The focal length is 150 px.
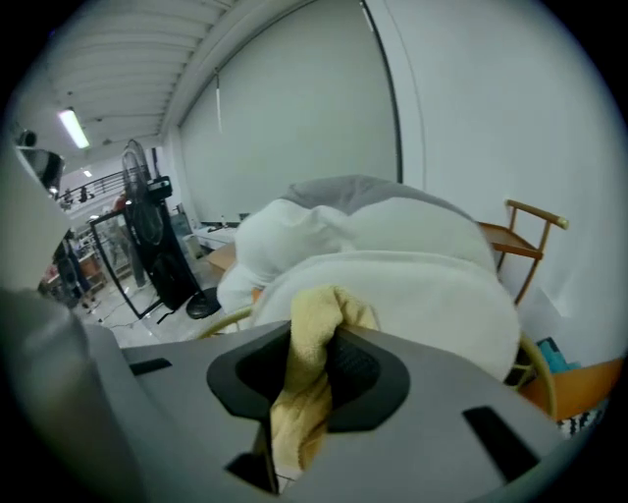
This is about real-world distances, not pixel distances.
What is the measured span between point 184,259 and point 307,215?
50.00 inches

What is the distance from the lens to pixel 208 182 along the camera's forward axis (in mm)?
1853

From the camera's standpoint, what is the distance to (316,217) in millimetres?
259

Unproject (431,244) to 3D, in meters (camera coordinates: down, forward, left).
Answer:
(-0.005, 0.155, -0.142)

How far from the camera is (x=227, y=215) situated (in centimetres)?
191.1

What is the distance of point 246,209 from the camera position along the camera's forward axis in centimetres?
161.7

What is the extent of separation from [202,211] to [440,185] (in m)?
3.260

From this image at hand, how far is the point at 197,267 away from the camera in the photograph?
1.921 m

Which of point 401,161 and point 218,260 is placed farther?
point 218,260

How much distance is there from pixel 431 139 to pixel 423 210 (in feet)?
2.089

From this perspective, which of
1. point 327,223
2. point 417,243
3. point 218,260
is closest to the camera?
point 417,243

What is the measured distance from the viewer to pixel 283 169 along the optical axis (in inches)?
45.35

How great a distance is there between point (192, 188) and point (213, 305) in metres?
2.499

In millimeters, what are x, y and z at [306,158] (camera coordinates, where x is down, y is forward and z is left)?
(-670, 1015, 67)

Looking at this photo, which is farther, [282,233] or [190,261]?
[190,261]

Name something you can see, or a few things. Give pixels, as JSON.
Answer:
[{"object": "cloth", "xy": [301, 397]}, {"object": "white cushion", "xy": [422, 295]}]

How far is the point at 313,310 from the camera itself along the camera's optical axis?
0.089 m

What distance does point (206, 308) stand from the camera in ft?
3.396
